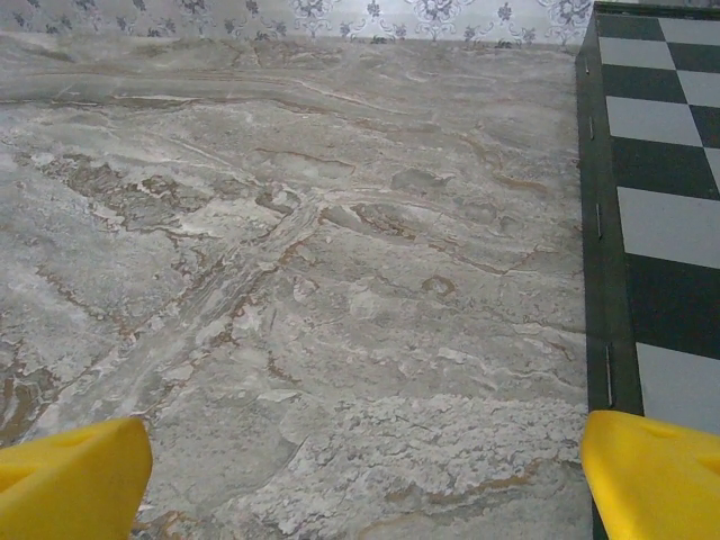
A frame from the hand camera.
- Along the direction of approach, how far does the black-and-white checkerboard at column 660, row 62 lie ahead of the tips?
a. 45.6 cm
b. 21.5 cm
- b
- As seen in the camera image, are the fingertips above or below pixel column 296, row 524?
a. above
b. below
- a
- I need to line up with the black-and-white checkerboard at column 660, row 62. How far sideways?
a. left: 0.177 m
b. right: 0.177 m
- b
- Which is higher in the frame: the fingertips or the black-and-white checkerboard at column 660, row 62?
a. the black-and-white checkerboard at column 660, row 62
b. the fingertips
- a
